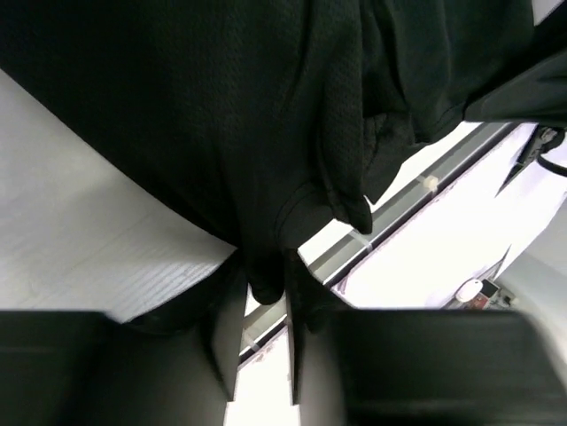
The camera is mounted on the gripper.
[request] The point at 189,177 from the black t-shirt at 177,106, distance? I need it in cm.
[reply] 2.3 cm
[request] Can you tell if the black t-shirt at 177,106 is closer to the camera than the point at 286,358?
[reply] Yes
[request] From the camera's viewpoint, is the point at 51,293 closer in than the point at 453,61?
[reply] Yes
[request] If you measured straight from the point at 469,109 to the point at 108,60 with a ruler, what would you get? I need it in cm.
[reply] 17.0 cm
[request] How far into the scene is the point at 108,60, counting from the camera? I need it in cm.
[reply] 7.5 cm
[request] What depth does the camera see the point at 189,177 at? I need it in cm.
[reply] 10.5 cm
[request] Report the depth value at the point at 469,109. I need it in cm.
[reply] 17.6 cm
